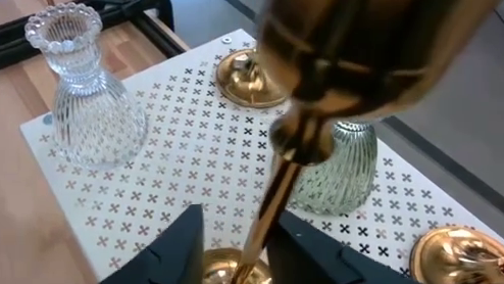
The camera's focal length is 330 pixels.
Distance from the end of the fingers to the tall brass candlestick near (361, 41), please. A rough figure will do.
=> About 73 mm
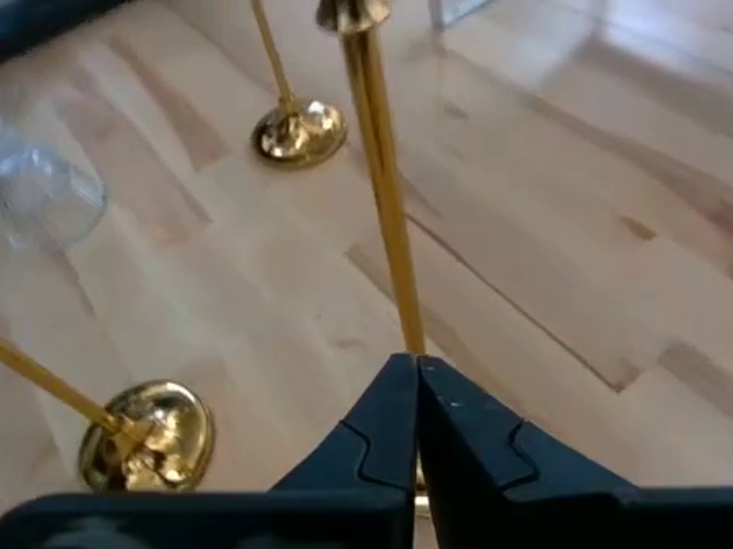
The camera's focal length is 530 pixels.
Distance from the end of the fingers to the tall brass holder near (302, 131), please. A rough figure will do.
=> About 286 mm
